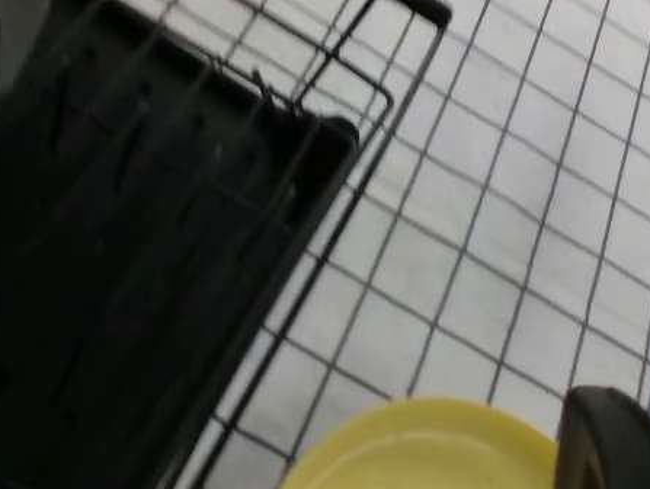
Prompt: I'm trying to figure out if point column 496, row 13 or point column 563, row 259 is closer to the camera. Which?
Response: point column 563, row 259

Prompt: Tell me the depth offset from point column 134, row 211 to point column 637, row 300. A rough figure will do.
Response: 10cm

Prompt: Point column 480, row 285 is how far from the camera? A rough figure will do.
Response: 50cm

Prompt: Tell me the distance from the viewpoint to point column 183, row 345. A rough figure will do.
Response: 41cm

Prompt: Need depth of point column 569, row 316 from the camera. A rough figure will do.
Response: 51cm

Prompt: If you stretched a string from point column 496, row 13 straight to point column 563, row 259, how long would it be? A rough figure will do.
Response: 19cm

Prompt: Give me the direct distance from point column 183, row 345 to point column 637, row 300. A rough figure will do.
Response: 28cm

